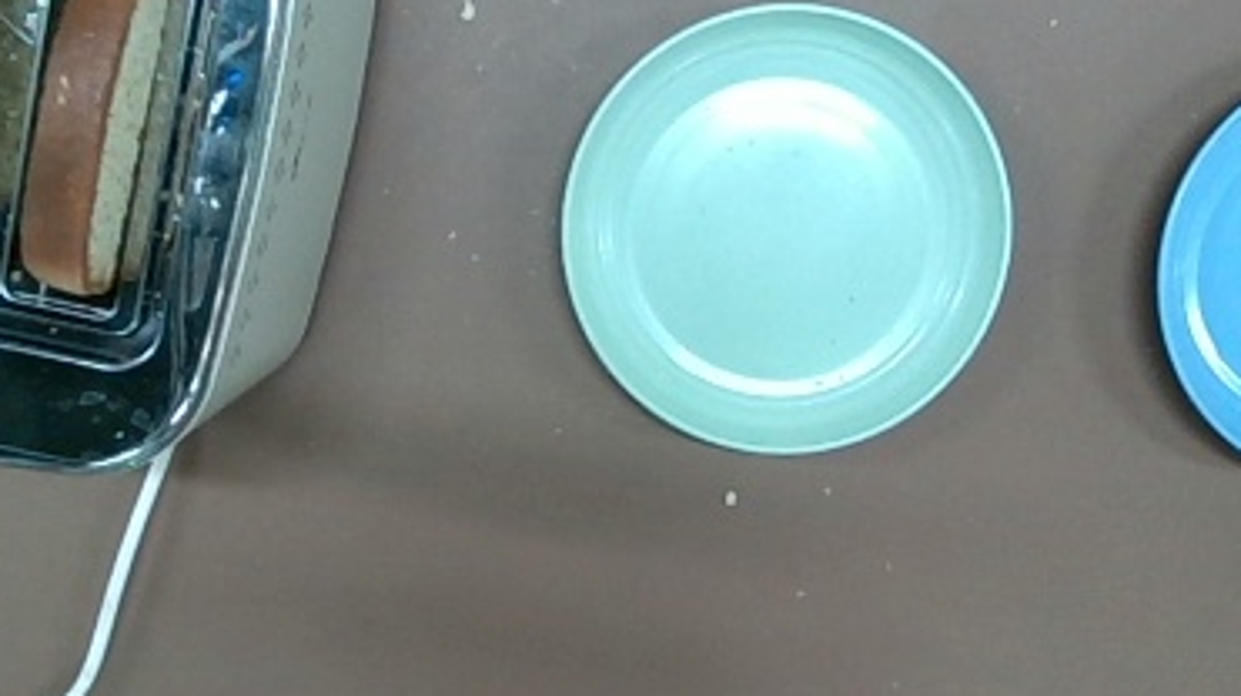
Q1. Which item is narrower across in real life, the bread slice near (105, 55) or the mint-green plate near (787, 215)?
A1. the bread slice

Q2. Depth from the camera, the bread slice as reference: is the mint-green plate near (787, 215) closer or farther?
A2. farther

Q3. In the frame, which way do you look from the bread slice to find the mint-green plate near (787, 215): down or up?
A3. down

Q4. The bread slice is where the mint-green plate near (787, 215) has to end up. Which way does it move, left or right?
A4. left

